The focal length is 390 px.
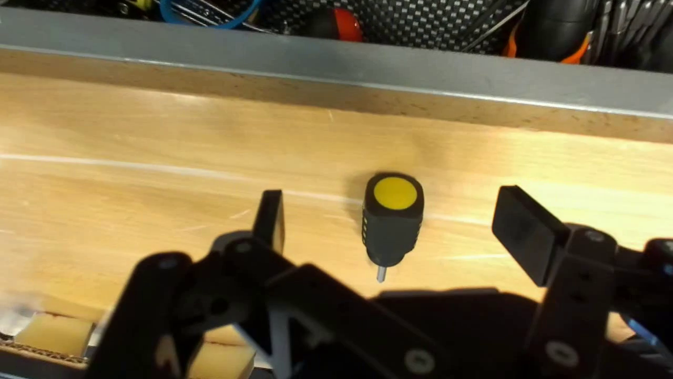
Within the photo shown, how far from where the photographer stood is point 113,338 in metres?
0.08

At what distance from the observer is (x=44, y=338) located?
0.43 m

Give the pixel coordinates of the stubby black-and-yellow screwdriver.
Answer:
(391, 229)
